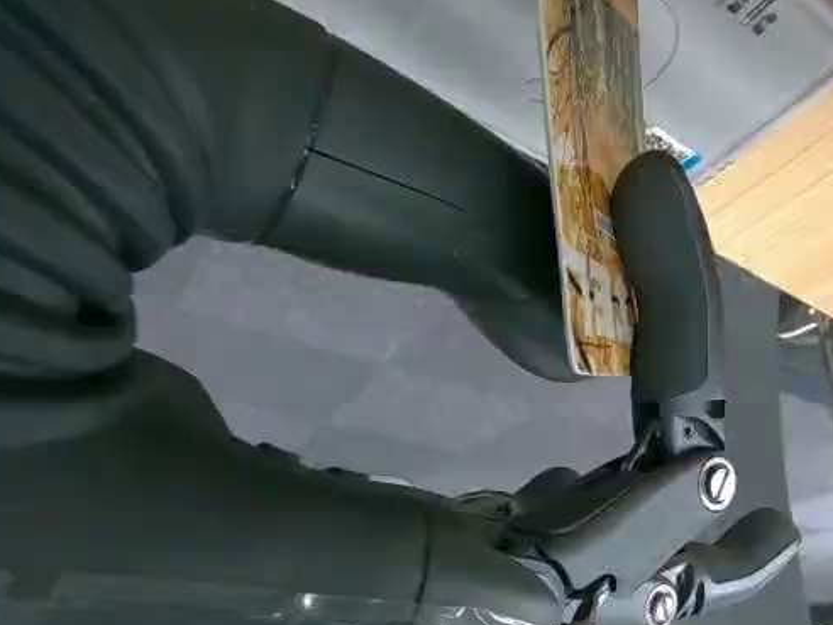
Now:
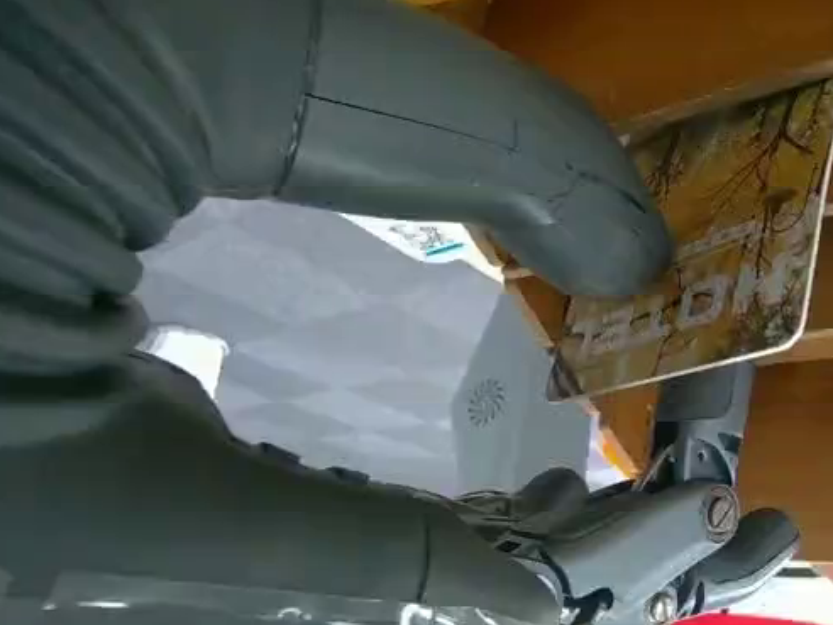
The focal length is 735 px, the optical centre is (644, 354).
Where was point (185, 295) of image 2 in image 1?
[366, 444]
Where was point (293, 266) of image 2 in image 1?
[455, 393]
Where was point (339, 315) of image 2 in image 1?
[505, 432]
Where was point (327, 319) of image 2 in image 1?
[495, 438]
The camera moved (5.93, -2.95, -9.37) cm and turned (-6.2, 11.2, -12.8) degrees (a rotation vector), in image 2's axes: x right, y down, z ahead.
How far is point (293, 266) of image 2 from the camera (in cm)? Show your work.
In image 1: (455, 393)
Lens distortion: small
Corrected for the turn = (455, 393) rotated by (6.2, -11.2, 12.8) degrees = (297, 251)
Disparity in y = 251 - 266 = -15 px
Pixels from centre = 251 - 354 = -103 px
Depth = (focal length * move down - pixels from centre * move ahead) / disparity = (735 * (-2.95) - (-103) * (-9.37)) / (-15) = (-2168.25 - 965.11) / (-15) = -3133.36 / (-15) = 208.9 cm
